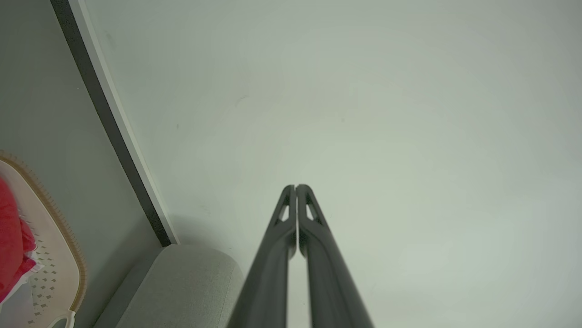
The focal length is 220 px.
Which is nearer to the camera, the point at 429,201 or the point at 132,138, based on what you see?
the point at 132,138

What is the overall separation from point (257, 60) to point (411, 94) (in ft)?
1.169

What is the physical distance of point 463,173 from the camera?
2.006 feet

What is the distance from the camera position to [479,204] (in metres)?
0.669

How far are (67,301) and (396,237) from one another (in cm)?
84.9

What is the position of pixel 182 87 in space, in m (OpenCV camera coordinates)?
(-0.251, -0.201, 0.507)

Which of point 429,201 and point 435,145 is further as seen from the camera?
point 429,201

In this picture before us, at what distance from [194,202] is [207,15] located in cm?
51.2

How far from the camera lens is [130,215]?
66.4 centimetres

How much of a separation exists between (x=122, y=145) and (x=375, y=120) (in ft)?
2.191

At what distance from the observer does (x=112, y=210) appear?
23.60 inches

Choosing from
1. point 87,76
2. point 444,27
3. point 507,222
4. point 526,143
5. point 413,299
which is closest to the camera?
point 444,27

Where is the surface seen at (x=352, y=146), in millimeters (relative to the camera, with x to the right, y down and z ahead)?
(163, -72, 582)

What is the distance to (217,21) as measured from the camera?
43.5 cm

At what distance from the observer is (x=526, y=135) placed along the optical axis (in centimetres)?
53.7

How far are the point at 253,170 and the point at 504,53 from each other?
25.24 inches

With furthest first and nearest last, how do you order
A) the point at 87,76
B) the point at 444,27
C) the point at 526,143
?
the point at 526,143
the point at 87,76
the point at 444,27

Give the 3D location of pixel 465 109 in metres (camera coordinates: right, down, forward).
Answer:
(0.417, -0.154, 0.514)

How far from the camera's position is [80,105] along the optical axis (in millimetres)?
497

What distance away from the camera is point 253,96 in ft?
1.695

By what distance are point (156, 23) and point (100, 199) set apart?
449 mm

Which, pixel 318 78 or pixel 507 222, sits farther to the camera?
pixel 507 222

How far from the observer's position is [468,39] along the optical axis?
0.435m
